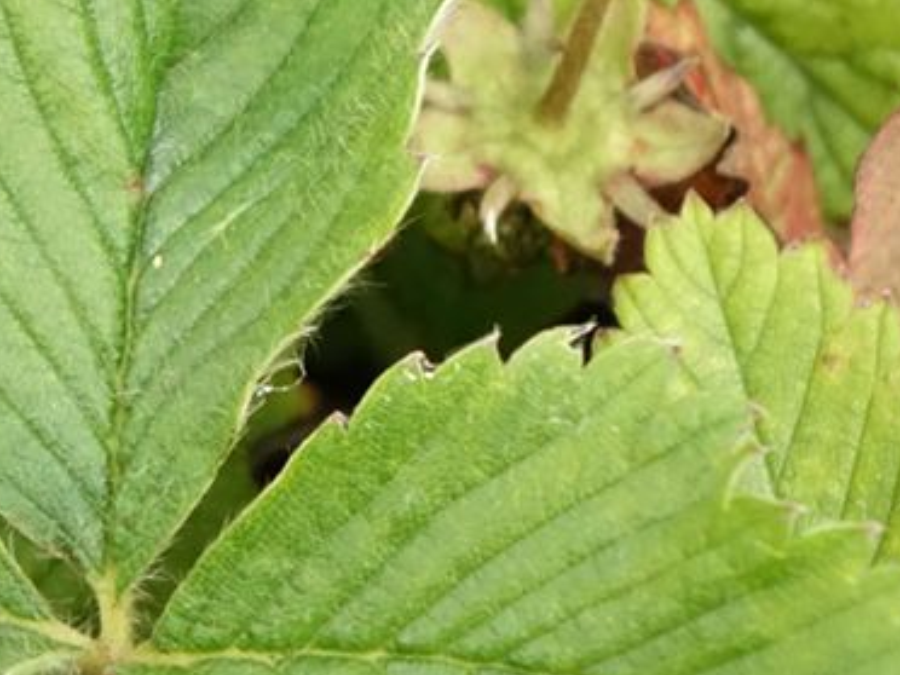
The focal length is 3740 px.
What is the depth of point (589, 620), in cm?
16.2
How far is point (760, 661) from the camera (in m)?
0.159
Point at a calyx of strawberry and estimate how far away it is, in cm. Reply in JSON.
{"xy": [560, 148], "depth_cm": 19.4}
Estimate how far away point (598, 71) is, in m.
0.196
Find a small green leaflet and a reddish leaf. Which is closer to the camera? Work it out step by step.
Small green leaflet: at (114, 93), depth ≈ 17.5 cm
Reddish leaf: at (748, 129), depth ≈ 19.9 cm
Comparison: 17.5 < 19.9
Closer to the camera: small green leaflet
